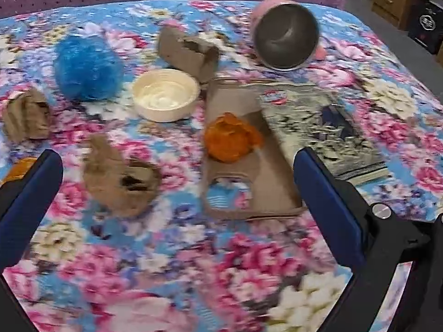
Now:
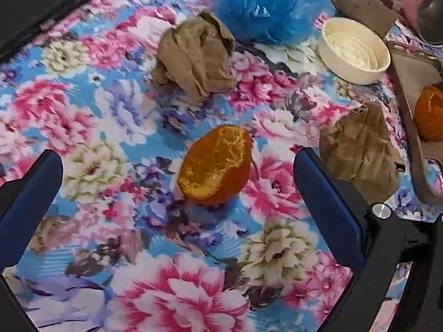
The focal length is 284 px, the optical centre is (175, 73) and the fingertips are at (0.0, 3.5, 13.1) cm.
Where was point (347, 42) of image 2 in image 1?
[165, 89]
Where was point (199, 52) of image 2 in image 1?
[20, 113]
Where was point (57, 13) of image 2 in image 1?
out of view
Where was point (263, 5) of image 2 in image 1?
[72, 74]
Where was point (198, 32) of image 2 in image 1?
[20, 100]
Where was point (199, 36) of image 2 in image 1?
[21, 103]
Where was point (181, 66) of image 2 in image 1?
[11, 123]
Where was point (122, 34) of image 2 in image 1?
out of view
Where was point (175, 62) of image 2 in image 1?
[8, 121]
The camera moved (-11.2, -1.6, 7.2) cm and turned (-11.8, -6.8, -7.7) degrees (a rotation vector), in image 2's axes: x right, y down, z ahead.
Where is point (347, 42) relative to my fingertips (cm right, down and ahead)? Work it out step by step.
Same point in image 1: (165, 89)
Lens distortion: too large to triangulate
Depth by eye ≈ 18.5 cm
Right of the camera ≈ 12.9 cm
Down from the camera ≈ -2.3 cm
From the fingertips = (right, down, depth) - fingertips = (12.9, -2.3, 18.5) - (0.0, 3.5, 13.1) = (12.9, -5.8, 5.4) cm
Is that point where the fingertips would close? no
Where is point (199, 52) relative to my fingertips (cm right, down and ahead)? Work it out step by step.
Same point in image 1: (20, 113)
Lens distortion: too large to triangulate
Depth by eye ≈ 14.4 cm
Right of the camera = (x - centre x) · depth / focal length = (199 - 175) · 14.4 / 284 = 1.2 cm
Down from the camera = (y - centre y) · depth / focal length = (52 - 73) · 14.4 / 284 = -1.1 cm
From the fingertips = (right, down, depth) - fingertips = (1.2, -1.1, 14.4) - (0.0, 3.5, 13.1) = (1.2, -4.6, 1.3) cm
Is that point where the fingertips would close? no
